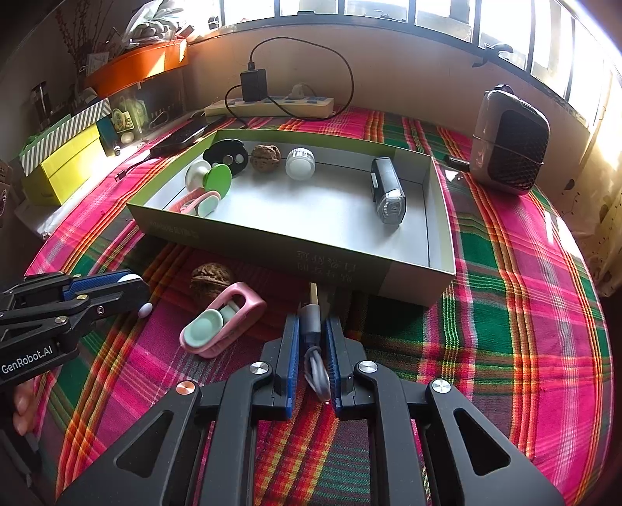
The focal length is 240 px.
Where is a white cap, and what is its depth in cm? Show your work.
Position in the image: (299, 164)
Edge pixels: (285, 164), (315, 164)
Apparent size = 315 - 285 = 30 px
Physical size ≈ 2.7 cm
Depth = focal length × physical size / apparent size = 240 × 2.7 / 30 = 21.6 cm
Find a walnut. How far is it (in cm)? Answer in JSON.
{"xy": [265, 157], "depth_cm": 21.3}
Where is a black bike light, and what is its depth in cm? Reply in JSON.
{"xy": [387, 197], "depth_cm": 16.5}
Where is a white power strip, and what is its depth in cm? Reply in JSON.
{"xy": [270, 105], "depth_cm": 36.4}
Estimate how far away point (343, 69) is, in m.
0.38
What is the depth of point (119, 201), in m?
0.22
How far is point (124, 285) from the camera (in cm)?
11.2
